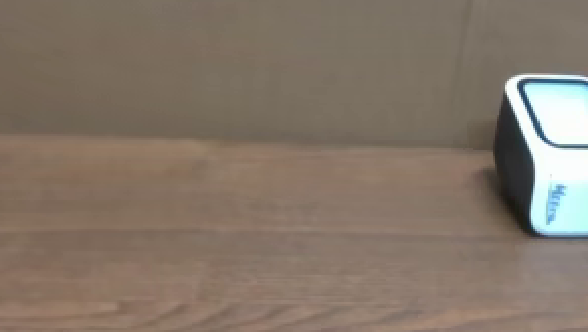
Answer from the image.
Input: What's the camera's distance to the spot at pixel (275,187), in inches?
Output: Close to 21.2 in.
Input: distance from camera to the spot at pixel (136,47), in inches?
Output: About 23.6 in.
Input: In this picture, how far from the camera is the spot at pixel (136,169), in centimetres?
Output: The spot at pixel (136,169) sits about 55.9 cm away.
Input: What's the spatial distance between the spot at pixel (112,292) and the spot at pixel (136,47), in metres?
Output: My estimate is 0.270 m.
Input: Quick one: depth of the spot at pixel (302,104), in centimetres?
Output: Approximately 61.8 cm.
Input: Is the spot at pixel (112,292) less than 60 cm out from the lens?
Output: Yep.
